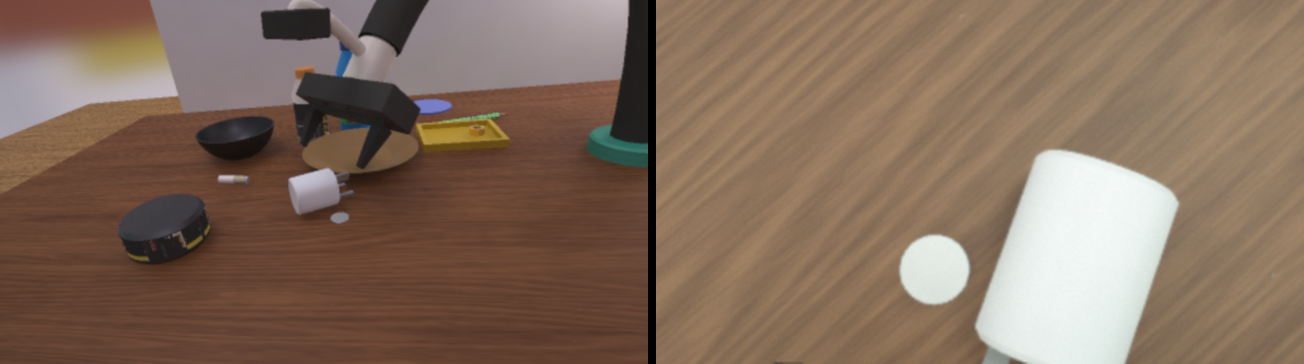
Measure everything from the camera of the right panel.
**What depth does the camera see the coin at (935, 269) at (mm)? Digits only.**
176

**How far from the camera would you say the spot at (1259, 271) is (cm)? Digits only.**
16.8

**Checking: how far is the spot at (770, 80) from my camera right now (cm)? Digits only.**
18.9

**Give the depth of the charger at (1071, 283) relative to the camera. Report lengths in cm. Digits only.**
13.3

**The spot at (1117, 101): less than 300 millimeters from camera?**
Yes

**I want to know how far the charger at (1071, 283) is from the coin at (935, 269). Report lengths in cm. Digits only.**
5.4

